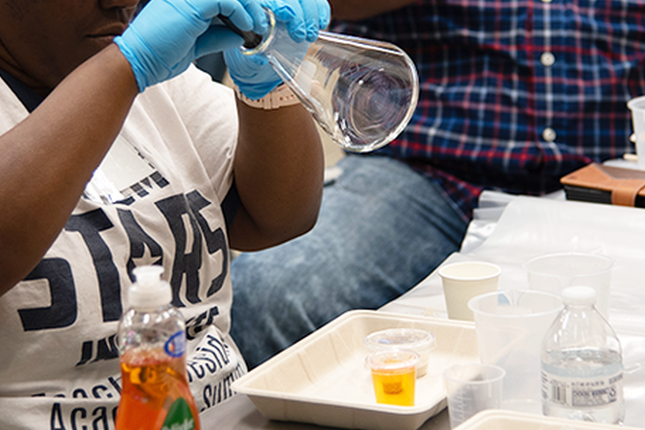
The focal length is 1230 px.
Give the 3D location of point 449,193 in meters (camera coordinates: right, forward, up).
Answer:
(0.23, 2.24, 0.04)

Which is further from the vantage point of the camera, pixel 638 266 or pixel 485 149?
pixel 485 149

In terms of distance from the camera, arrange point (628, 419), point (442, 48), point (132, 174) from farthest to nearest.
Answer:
point (442, 48) > point (132, 174) > point (628, 419)

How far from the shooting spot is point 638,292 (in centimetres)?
138

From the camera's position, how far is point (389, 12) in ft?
7.59

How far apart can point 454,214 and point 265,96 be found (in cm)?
87

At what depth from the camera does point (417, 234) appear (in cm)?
216

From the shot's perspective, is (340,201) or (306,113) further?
(340,201)

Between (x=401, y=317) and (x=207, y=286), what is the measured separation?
0.84 feet

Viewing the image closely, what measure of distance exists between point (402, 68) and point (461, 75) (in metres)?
1.04

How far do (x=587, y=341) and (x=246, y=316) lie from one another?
0.99 meters

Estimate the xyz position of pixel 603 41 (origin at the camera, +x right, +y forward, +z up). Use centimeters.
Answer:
(52, 225, 32)

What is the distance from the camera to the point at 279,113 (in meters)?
1.45

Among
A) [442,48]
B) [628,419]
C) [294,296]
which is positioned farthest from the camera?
[442,48]

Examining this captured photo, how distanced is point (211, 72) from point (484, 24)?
513mm

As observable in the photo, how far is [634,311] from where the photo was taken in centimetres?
133

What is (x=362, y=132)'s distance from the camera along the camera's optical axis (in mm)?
1286

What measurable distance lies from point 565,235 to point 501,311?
50 centimetres

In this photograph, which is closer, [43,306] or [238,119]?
[43,306]

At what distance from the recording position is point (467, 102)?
2.25 meters

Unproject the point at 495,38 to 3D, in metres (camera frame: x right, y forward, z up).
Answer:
(0.32, 2.25, 0.32)

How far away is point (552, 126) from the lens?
224 centimetres

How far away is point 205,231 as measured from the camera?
1392 mm
